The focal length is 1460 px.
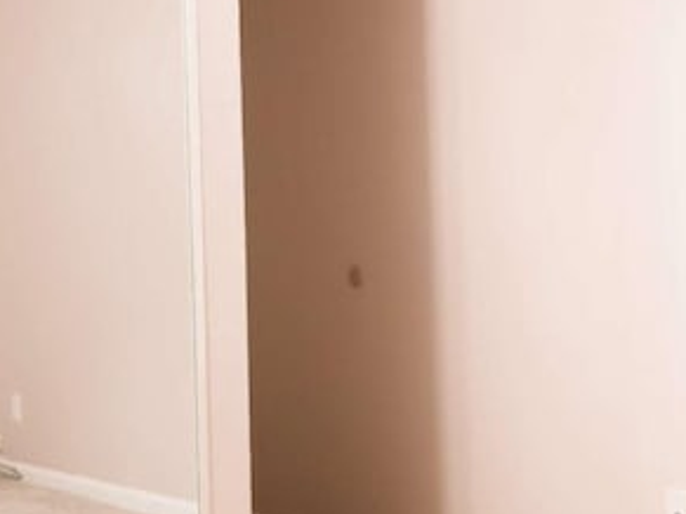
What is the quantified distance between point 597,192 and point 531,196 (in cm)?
23

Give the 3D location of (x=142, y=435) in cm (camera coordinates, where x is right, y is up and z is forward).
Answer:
(-45, -40, 324)

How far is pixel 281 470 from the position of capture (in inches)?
189

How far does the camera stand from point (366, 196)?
174 inches

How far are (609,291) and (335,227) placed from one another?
1097 mm

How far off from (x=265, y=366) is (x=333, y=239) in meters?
0.57

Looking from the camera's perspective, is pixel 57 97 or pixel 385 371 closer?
pixel 57 97

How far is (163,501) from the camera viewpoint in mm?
3267

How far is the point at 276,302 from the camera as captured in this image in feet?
15.7

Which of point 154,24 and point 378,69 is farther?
point 378,69

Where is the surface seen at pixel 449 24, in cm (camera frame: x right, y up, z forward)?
(30, 66, 413)

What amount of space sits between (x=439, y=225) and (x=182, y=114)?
1131 mm

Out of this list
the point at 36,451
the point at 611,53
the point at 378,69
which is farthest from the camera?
the point at 378,69

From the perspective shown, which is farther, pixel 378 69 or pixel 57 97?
pixel 378 69

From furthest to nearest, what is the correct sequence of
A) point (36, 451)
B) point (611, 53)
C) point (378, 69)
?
point (378, 69)
point (611, 53)
point (36, 451)

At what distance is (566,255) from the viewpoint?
382 centimetres

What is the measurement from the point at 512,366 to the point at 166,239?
116 centimetres

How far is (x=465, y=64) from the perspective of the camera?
408cm

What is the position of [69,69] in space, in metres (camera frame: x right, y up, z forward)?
(-0.60, 0.41, 3.16)

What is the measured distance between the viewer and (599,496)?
3.76 m

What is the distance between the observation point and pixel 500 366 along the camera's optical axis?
402 cm

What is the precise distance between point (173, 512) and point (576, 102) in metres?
1.47

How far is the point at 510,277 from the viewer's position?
13.0 ft
